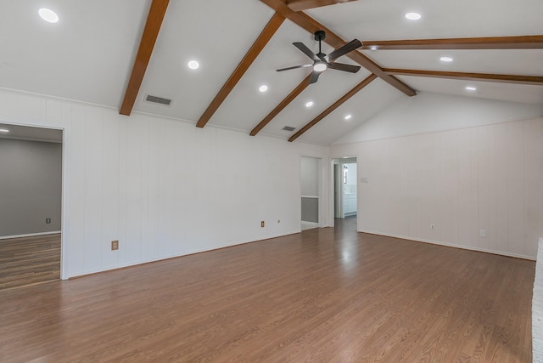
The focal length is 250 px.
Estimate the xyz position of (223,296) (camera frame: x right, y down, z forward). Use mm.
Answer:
(-569, 1360, 3014)

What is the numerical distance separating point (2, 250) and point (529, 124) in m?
9.95

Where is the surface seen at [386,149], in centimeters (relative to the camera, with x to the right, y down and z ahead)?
(287, -81, 634)

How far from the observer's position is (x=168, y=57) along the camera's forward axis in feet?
10.8

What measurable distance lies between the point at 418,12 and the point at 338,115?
354cm

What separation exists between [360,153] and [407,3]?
4.64 meters

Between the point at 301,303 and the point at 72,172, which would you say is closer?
the point at 301,303

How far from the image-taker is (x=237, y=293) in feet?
10.1

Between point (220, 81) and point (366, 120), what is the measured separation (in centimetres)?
431

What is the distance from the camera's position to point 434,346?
209 cm

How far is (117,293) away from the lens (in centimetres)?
308

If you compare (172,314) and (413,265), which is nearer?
(172,314)

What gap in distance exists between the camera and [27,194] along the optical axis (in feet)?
20.3

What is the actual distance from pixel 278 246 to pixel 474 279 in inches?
127

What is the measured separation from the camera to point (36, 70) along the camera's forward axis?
3.02 m

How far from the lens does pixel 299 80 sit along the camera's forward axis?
14.5 ft

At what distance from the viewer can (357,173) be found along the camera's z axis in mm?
6879

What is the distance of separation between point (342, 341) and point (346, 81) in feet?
14.0

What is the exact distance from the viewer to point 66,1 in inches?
94.9

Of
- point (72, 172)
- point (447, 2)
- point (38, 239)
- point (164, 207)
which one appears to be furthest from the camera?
point (38, 239)

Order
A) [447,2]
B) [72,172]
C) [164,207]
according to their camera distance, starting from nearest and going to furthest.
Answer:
1. [447,2]
2. [72,172]
3. [164,207]

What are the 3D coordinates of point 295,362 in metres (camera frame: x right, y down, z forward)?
(0.18, 1.34, 1.88)

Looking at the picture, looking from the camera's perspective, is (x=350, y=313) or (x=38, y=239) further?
(x=38, y=239)
